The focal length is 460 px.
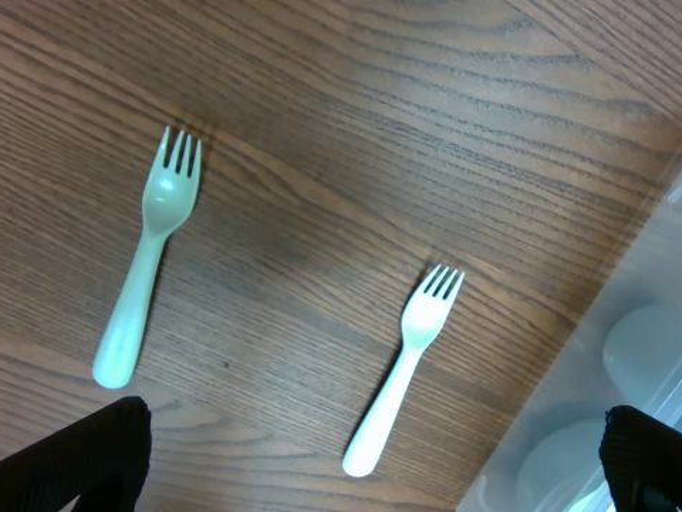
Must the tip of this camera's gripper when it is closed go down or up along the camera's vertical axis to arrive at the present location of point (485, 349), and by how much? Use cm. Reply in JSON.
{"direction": "down", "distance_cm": 2.4}

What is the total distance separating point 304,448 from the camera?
305 mm

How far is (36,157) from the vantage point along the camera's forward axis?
24.5 cm

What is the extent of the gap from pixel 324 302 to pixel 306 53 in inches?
5.26

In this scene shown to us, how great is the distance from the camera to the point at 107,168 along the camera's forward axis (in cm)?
24.7

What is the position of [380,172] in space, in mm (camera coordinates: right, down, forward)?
(21, -45, 247)

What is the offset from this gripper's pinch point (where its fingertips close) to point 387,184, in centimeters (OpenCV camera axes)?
(1.8, -7.3, 15.4)

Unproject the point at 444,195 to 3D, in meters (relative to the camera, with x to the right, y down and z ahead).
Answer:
(0.057, -0.033, 0.251)

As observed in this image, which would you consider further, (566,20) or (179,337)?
(179,337)

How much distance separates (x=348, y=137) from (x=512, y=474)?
10.00 inches

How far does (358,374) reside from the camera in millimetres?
287

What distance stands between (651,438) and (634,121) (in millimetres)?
221

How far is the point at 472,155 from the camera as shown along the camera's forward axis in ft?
0.801

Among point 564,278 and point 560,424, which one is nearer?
point 564,278

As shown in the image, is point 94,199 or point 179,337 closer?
point 94,199

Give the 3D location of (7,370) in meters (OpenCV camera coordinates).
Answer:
(-0.194, 0.067, 0.285)

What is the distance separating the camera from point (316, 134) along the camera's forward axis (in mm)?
241

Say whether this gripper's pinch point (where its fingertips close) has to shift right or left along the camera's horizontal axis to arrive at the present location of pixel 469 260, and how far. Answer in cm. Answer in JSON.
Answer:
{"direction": "right", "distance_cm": 6.8}

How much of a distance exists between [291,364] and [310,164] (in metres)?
0.122

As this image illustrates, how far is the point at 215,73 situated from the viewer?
0.760 feet

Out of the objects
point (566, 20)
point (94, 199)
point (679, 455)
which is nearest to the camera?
point (679, 455)

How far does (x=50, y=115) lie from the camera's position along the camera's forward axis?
0.783ft

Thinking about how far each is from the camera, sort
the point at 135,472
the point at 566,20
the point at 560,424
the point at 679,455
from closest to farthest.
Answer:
1. the point at 679,455
2. the point at 135,472
3. the point at 566,20
4. the point at 560,424

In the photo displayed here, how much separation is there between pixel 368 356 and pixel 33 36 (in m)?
0.236

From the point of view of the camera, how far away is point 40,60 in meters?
0.231

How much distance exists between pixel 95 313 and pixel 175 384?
0.062 m

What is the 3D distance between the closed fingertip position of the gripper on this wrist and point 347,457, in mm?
229
